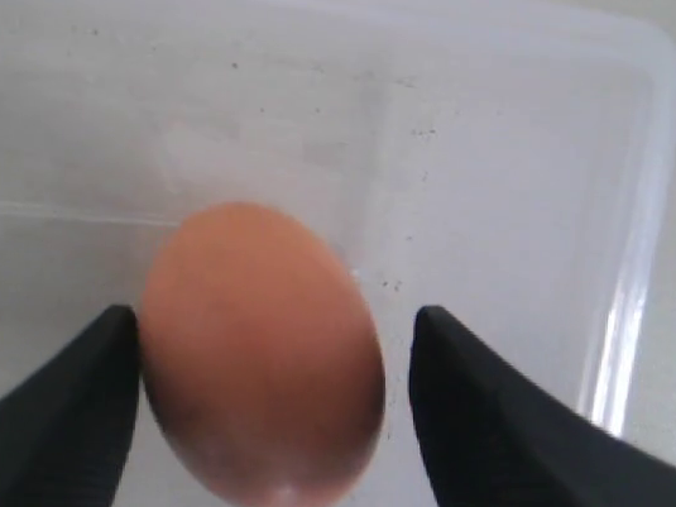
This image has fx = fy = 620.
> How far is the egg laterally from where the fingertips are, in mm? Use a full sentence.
Relative to the jaws, the side-to-side position of the egg is 3mm left.
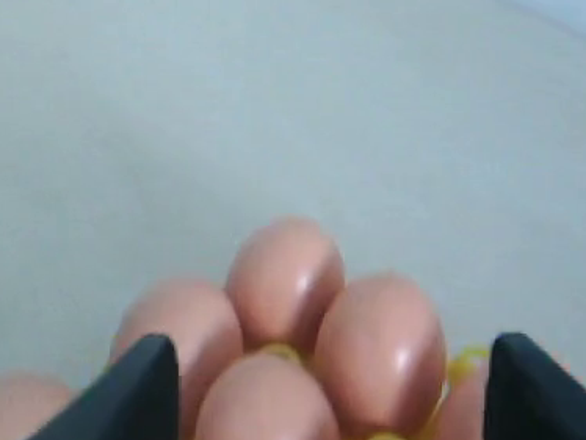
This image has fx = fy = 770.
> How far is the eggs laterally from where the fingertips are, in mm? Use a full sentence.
Relative to the jaws, the side-to-side position of the eggs is 18mm left.
